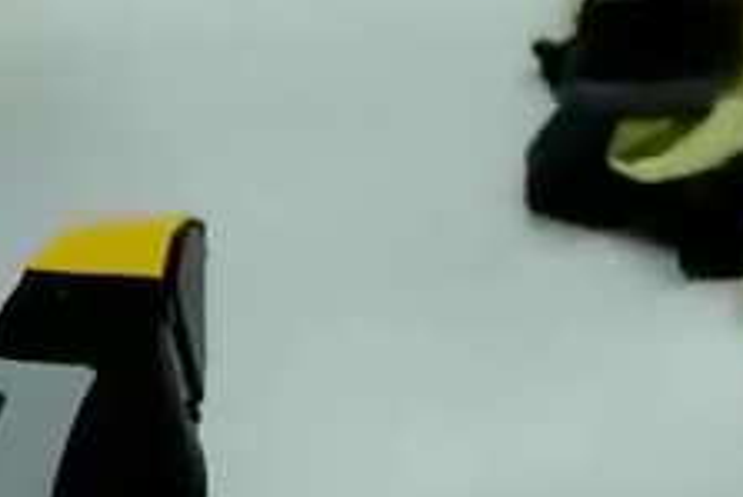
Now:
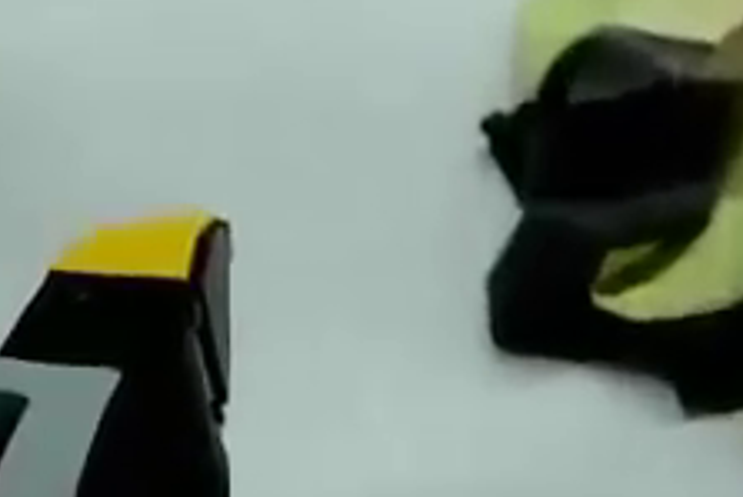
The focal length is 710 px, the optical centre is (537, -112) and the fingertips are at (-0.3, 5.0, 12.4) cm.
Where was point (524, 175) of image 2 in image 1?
[562, 74]
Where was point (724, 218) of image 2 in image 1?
[725, 111]
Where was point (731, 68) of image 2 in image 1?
out of view
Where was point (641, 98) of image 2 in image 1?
out of view
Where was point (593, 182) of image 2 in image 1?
[613, 68]
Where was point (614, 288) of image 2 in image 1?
[628, 157]
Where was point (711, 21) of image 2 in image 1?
out of view
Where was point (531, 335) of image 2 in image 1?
[558, 201]
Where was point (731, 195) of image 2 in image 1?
[733, 96]
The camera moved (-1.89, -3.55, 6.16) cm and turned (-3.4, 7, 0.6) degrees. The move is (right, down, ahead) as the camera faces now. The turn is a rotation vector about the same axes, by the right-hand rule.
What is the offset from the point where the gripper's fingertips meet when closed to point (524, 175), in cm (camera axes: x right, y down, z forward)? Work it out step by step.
In image 1: (562, 74)
Lens distortion: noticeable, but triangulation still works here
Without the rotation = (562, 74) rotated by (3.4, -7, -0.6) degrees = (477, 30)
Shift in y = 30 - 175 = -145 px
Pixels from centre = 30 - (-112) = 142 px
Depth = (focal length * move down - pixels from centre * move ahead) / shift = (710 * (-3.55) - 142 * 6.16) / (-145) = (-2520.5 - 874.72) / (-145) = -3395.22 / (-145) = 23.4 cm
Right of the camera ~ -0.5 cm
Down from the camera ~ 10.0 cm
Offset = (right, down, depth) - fingertips = (-0.5, 10.0, 23.4) - (-0.3, 5.0, 12.4) = (-0.2, 5.0, 11.0) cm
Would the fingertips close on that exact spot? no
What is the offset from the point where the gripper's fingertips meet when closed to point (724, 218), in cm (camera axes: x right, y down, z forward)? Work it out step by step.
In image 1: (725, 111)
Lens distortion: too large to triangulate
Estimated depth ~ 19.7 cm
Right of the camera ~ 5.8 cm
Down from the camera ~ 10.2 cm
Offset = (right, down, depth) - fingertips = (5.8, 10.2, 19.7) - (-0.3, 5.0, 12.4) = (6.1, 5.2, 7.3) cm
Would the fingertips close on that exact spot? no
